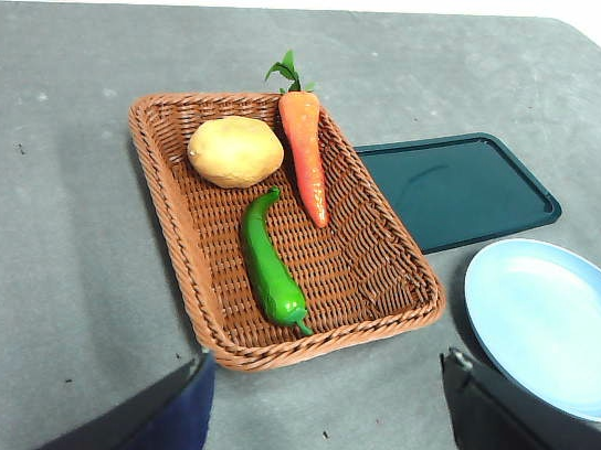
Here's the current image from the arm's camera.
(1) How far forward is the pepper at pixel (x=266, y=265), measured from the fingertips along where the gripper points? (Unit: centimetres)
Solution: Roughly 25.9 cm
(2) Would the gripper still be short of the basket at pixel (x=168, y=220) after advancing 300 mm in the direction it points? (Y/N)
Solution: N
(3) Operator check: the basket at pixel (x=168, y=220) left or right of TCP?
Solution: Left
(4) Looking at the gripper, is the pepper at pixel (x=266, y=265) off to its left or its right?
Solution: Left
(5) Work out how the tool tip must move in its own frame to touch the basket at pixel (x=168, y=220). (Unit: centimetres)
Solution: 12.1 cm to the left, then 2.7 cm down, then 24.6 cm forward
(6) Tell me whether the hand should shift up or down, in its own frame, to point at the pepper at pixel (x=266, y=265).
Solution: Down
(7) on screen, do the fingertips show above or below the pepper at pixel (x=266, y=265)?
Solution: Below
